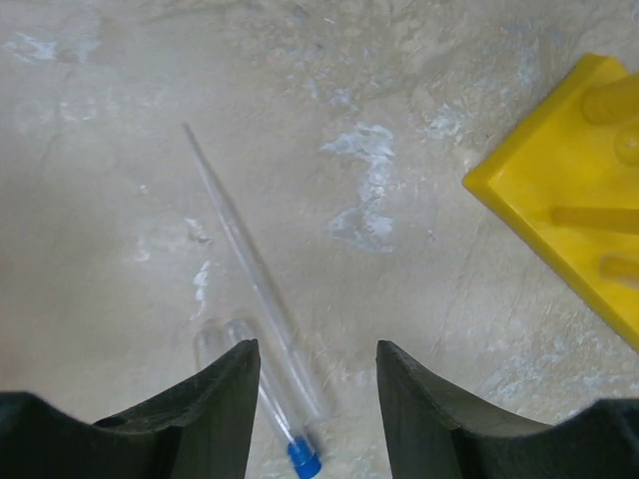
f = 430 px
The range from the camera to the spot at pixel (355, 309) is 21 cm.
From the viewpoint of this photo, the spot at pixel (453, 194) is 20 cm away.
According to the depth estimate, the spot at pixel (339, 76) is 20 cm from the camera.
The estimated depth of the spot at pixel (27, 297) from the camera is 21 cm.
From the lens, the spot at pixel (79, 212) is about 21 cm away.
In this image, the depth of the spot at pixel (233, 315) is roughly 21 cm.
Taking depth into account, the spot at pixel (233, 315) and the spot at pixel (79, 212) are 9 cm apart.
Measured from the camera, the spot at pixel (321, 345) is 21 cm away.
